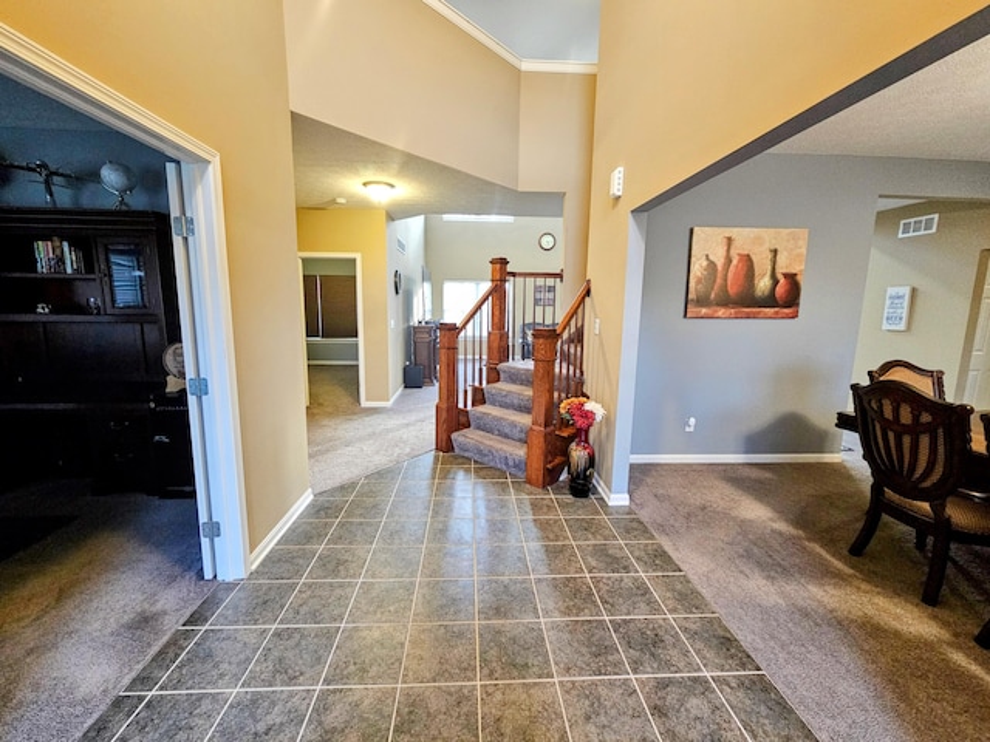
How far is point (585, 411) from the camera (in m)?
2.988
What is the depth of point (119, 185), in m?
2.718
